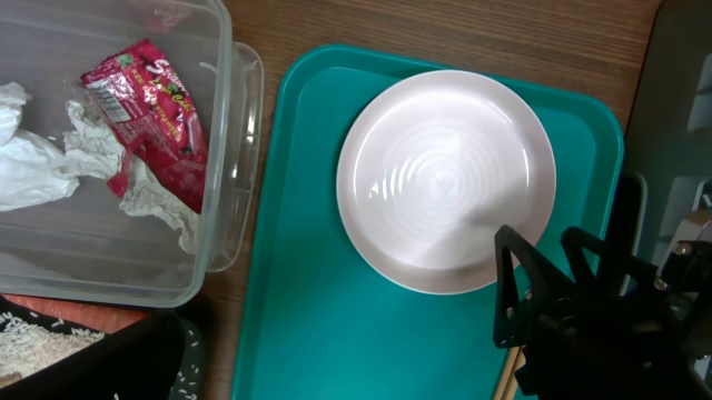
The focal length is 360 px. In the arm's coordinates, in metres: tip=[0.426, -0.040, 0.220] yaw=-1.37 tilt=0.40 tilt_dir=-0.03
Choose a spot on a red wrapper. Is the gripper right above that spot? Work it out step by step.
Red wrapper: at (135, 85)
Where the gripper would land: (332, 222)
Gap right in the picture: about -0.148 m
Gap up in the picture: about 0.109 m
Picture right, in the arm's axes = (cos(yaw), sin(yaw)) = (cos(-1.37), sin(-1.37)) = (0.199, -0.980)
Picture up, in the arm's axes = (-sin(yaw), cos(yaw)) = (0.980, 0.199)
Move = gap right * picture right + gap up * picture up = -0.148 * (0.199, -0.980) + 0.109 * (0.980, 0.199) = (0.077, 0.167) m
Target = tip + move = (0.426, -0.040) + (0.077, 0.167) = (0.503, 0.127) m
Distance to move = sqrt(0.077^2 + 0.167^2) = 0.184 m
Lined up (within 0.02 m)? 0.184 >= 0.02, so no
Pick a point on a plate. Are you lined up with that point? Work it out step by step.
Plate: at (446, 172)
Where the gripper would land: (332, 222)
Gap right in the picture: about 0.100 m
Gap up in the picture: about 0.044 m
Picture right, in the arm's axes = (cos(yaw), sin(yaw)) = (cos(-1.37), sin(-1.37)) = (0.199, -0.980)
Picture up, in the arm's axes = (-sin(yaw), cos(yaw)) = (0.980, 0.199)
Move = gap right * picture right + gap up * picture up = 0.100 * (0.199, -0.980) + 0.044 * (0.980, 0.199) = (0.063, -0.089) m
Target = tip + move = (0.426, -0.040) + (0.063, -0.089) = (0.489, -0.129) m
Distance to move = sqrt(0.063^2 + (-0.089)^2) = 0.109 m
Lined up (within 0.02 m)? 0.109 >= 0.02, so no
